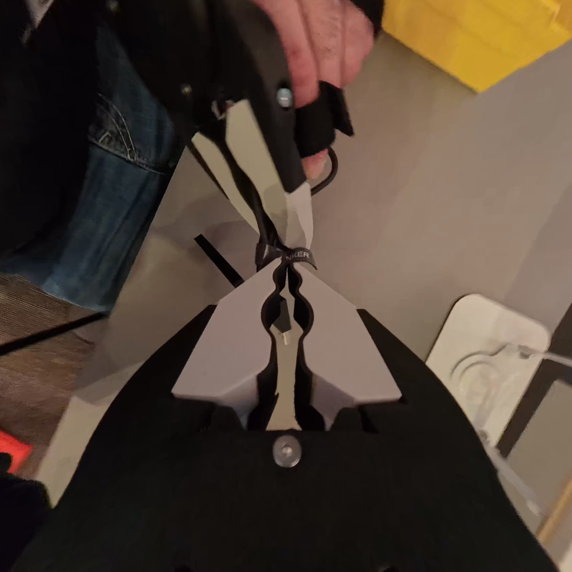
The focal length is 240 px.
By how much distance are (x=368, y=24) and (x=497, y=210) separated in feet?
1.07

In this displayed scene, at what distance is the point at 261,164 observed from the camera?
112 mm

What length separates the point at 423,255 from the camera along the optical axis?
325 millimetres

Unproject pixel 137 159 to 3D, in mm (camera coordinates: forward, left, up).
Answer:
(293, 181, 154)

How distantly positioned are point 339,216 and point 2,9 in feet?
1.02

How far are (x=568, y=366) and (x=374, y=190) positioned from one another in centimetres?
41.3

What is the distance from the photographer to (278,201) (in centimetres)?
12.3

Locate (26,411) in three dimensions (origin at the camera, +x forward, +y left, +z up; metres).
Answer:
(0.975, 1.052, -0.511)

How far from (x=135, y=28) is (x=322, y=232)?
0.24 meters

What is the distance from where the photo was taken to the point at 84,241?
30.8 centimetres

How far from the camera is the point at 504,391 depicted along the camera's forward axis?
35.9cm

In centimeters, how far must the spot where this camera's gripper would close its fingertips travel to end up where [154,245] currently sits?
21.2

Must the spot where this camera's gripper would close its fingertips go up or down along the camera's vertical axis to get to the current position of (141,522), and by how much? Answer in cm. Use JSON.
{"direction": "down", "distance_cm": 5.5}

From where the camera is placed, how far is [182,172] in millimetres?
282

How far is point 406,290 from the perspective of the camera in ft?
1.08

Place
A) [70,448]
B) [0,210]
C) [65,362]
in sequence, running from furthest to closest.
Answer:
1. [65,362]
2. [70,448]
3. [0,210]

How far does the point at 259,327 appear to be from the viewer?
85 mm

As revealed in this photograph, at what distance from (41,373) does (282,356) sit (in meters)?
1.20

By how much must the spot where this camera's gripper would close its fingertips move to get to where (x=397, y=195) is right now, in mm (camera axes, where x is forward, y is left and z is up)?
(159, -144, 102)

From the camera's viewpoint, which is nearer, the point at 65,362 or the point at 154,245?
the point at 154,245

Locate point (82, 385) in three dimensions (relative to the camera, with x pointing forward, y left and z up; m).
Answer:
(0.300, 0.255, -0.125)

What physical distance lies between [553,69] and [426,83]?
0.573ft

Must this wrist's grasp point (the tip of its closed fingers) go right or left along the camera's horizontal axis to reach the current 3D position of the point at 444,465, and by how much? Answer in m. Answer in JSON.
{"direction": "right", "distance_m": 0.033}

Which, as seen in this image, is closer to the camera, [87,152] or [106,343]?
[87,152]

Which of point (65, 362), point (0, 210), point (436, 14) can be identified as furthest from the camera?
point (65, 362)

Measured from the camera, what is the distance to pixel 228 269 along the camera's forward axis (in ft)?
0.94

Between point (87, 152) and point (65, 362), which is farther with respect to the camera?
point (65, 362)
